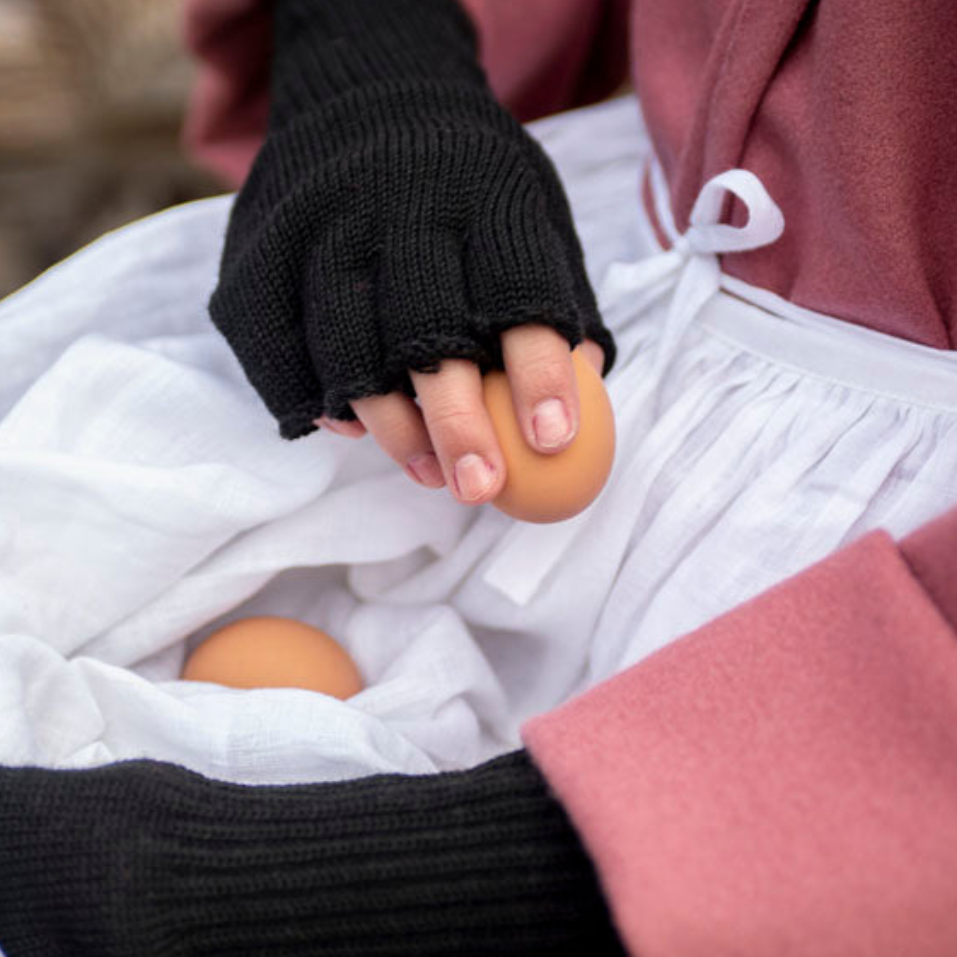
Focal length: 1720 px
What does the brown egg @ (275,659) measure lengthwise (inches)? 2.1
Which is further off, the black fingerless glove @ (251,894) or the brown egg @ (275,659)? brown egg
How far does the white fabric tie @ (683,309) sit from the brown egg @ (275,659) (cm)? 17.5
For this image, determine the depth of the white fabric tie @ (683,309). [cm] 56.3
